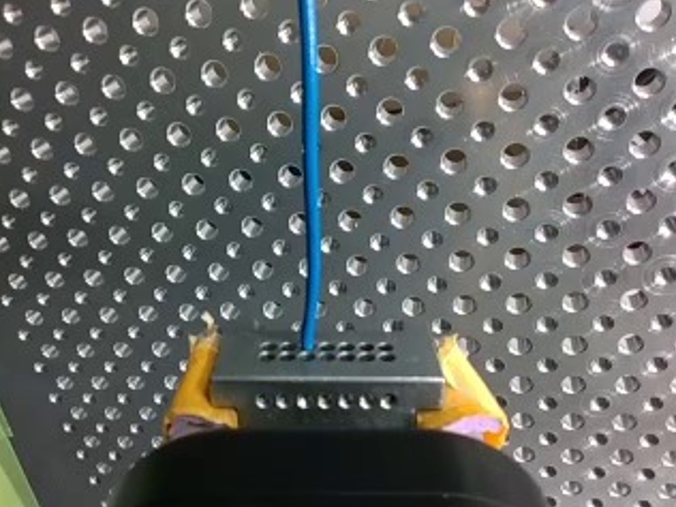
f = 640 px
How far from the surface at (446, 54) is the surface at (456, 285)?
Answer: 8.8 cm
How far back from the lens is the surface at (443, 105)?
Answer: 22.0 cm
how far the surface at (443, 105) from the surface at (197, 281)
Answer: 12.6 cm
